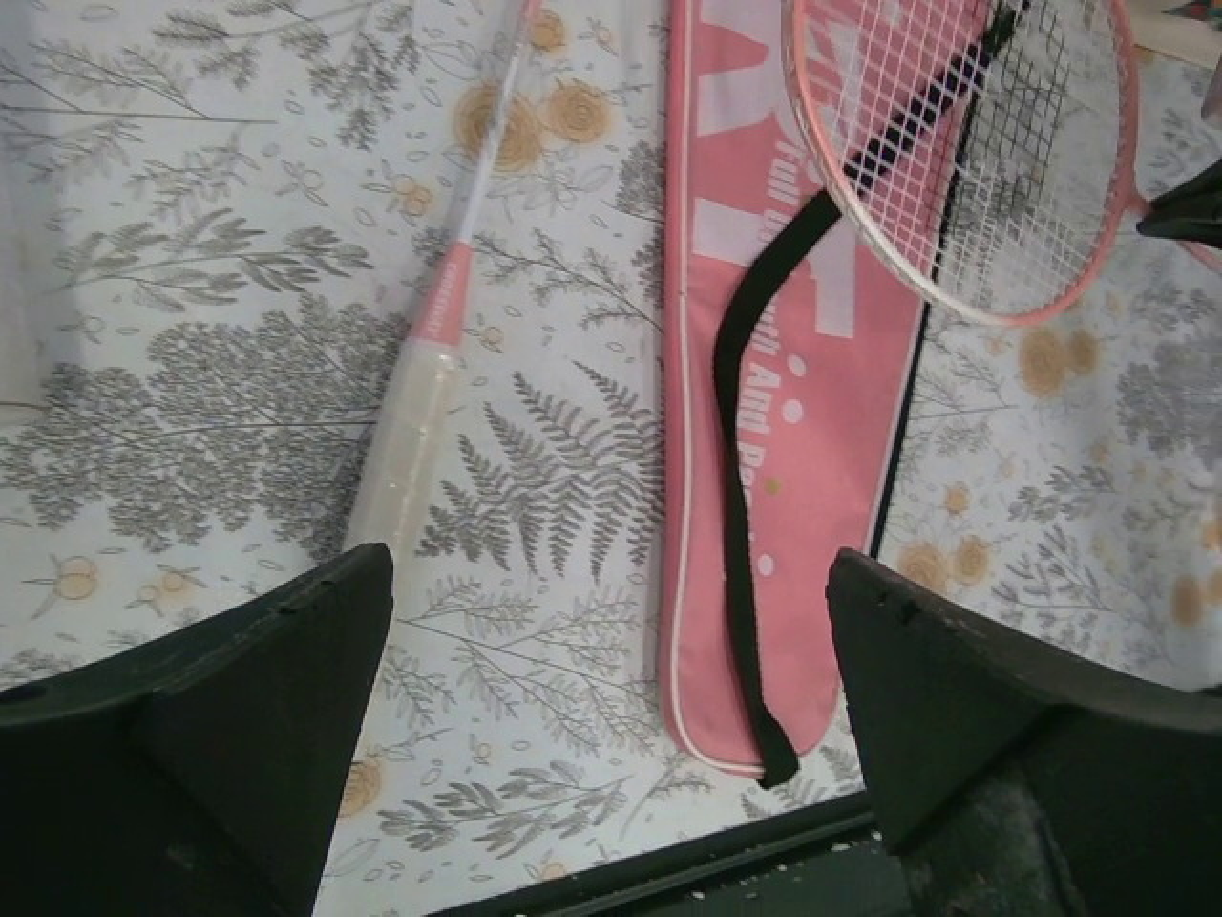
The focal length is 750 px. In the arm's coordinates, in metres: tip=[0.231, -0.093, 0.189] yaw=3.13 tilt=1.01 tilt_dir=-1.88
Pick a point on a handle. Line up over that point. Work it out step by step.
Handle: pixel (392, 497)
Spot straight below the gripper: (425, 538)
Offset right in the picture ≈ -0.018 m
Offset up in the picture ≈ 0.016 m
Picture right, in the arm's axes = (cos(yaw), sin(yaw)) = (cos(3.13), sin(3.13)) = (-1.000, 0.012)
Picture up, in the arm's axes = (-sin(yaw), cos(yaw)) = (-0.012, -1.000)
Move = offset right × picture right + offset up × picture up = -0.018 × (-1.000, 0.012) + 0.016 × (-0.012, -1.000) = (0.018, -0.016) m
Target = tip + move = (0.231, -0.093) + (0.018, -0.016) = (0.249, -0.109) m
Distance to move = √(0.018² + (-0.016)²) = 0.024 m
Already lined up (within 0.02 m)? 0.024 ≥ 0.02, so no
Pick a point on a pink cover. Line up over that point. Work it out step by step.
Pink cover: pixel (829, 354)
Spot straight below the gripper: (425, 538)
Offset right in the picture ≈ 0.200 m
Offset up in the picture ≈ 0.095 m
Picture right, in the arm's axes = (cos(yaw), sin(yaw)) = (cos(3.13), sin(3.13)) = (-1.000, 0.012)
Picture up, in the arm's axes = (-sin(yaw), cos(yaw)) = (-0.012, -1.000)
Move = offset right × picture right + offset up × picture up = 0.200 × (-1.000, 0.012) + 0.095 × (-0.012, -1.000) = (-0.201, -0.093) m
Target = tip + move = (0.231, -0.093) + (-0.201, -0.093) = (0.030, -0.186) m
Distance to move = √((-0.201)² + (-0.093)²) = 0.221 m
Already lined up (within 0.02 m)? 0.221 ≥ 0.02, so no
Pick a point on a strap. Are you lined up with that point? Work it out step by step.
Strap: pixel (816, 218)
Spot straight below the gripper: (425, 538)
Offset right in the picture ≈ 0.190 m
Offset up in the picture ≈ 0.165 m
Picture right, in the arm's axes = (cos(yaw), sin(yaw)) = (cos(3.13), sin(3.13)) = (-1.000, 0.012)
Picture up, in the arm's axes = (-sin(yaw), cos(yaw)) = (-0.012, -1.000)
Move = offset right × picture right + offset up × picture up = 0.190 × (-1.000, 0.012) + 0.165 × (-0.012, -1.000) = (-0.192, -0.163) m
Target = tip + move = (0.231, -0.093) + (-0.192, -0.163) = (0.039, -0.256) m
Distance to move = √((-0.192)² + (-0.163)²) = 0.252 m
Lined up (within 0.02 m)? 0.252 ≥ 0.02, so no
